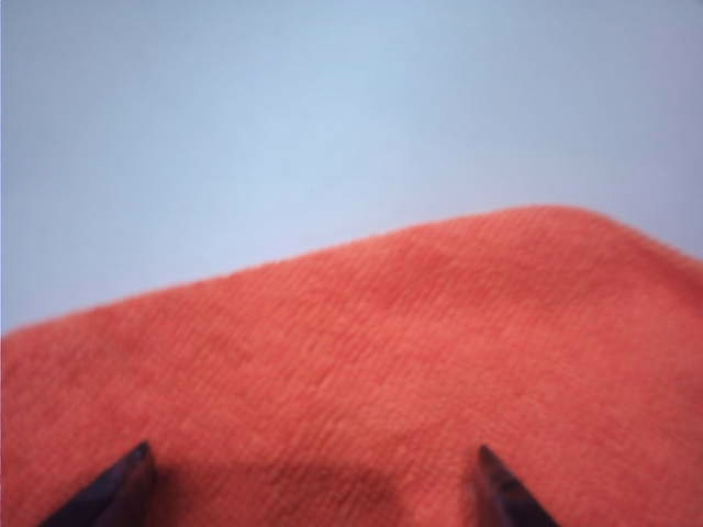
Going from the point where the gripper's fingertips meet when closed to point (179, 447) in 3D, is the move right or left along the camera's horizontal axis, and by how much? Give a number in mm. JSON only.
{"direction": "left", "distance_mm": 30}

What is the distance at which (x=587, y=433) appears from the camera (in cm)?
11.3

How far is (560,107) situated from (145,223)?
5.34 inches

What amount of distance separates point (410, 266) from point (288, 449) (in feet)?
0.18

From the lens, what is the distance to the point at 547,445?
0.11 metres

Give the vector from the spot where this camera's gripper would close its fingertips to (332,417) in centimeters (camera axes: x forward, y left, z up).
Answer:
(1.7, -0.3, 0.4)

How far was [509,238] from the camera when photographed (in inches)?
5.34

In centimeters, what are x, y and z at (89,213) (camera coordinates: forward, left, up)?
(14.5, 7.9, 1.5)

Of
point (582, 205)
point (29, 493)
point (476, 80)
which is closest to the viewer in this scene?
point (29, 493)

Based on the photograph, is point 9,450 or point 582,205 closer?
point 9,450

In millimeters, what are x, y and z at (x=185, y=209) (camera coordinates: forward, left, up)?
(146, 51, 16)

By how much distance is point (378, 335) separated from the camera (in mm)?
124

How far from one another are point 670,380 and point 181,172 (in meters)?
0.14

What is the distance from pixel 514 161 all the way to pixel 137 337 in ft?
0.39

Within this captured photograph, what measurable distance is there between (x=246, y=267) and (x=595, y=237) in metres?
0.10

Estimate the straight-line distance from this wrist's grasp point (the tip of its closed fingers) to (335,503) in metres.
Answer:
0.02

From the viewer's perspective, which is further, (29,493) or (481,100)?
(481,100)

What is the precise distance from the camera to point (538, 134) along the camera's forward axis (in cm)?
16.0

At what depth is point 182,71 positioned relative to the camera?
17.0 centimetres

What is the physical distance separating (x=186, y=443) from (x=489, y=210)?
0.332ft

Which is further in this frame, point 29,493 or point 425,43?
point 425,43

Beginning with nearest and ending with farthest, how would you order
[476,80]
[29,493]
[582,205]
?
1. [29,493]
2. [582,205]
3. [476,80]

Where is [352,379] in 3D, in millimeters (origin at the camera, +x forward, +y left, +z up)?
(118, 2, -27)

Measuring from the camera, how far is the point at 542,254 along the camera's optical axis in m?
0.14

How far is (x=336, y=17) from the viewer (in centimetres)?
18.3

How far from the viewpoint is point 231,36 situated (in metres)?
0.18
